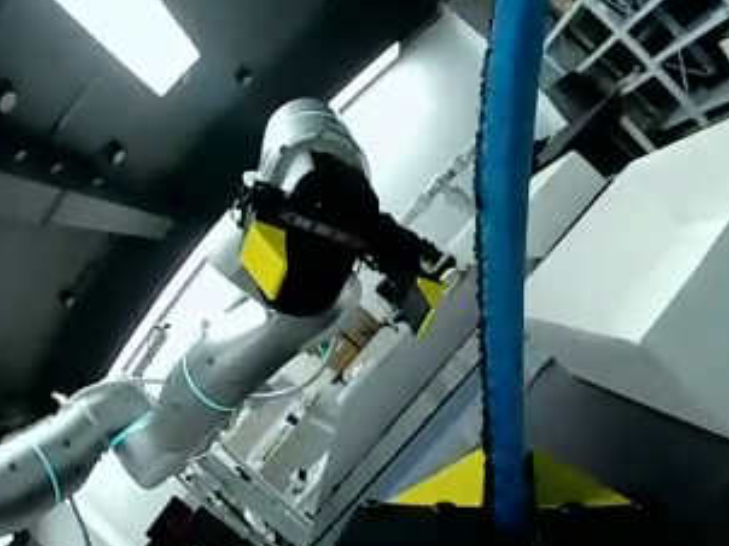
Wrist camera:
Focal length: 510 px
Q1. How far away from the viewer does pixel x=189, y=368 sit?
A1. 0.623 meters

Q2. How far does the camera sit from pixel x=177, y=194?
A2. 4.901 meters

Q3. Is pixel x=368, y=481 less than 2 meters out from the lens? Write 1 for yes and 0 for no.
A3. 1

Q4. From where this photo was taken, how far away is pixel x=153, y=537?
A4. 4.238 meters

